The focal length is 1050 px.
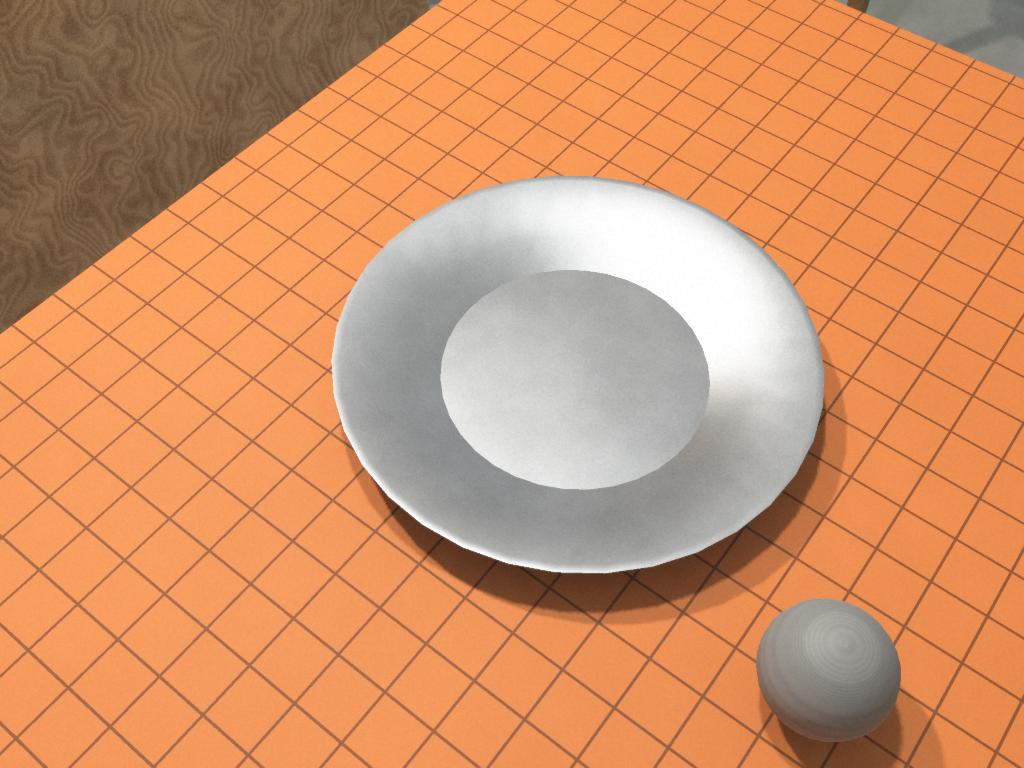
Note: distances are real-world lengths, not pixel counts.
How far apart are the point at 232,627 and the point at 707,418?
0.612ft

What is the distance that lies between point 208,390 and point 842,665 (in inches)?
9.89

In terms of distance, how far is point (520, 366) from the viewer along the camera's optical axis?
0.412 meters

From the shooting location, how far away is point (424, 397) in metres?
0.400

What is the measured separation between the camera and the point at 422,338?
41.5cm

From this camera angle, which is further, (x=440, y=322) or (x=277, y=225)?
(x=277, y=225)

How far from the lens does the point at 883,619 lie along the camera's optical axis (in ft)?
1.172

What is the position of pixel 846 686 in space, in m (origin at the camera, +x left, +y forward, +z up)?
(-0.096, 0.304, -0.087)

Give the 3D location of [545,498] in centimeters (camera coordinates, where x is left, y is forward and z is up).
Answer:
(-1.2, 37.6, -4.1)

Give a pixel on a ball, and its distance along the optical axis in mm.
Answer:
(828,670), 305 mm

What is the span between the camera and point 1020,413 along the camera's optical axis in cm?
40.5

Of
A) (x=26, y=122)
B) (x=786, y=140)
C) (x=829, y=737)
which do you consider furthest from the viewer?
(x=26, y=122)

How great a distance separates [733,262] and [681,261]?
2.1 centimetres

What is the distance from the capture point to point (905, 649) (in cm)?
35.1

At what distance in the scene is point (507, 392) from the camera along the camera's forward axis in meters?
0.405

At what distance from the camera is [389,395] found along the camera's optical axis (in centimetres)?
39.4

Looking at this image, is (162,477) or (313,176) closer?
(162,477)

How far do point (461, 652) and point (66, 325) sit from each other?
0.214 meters
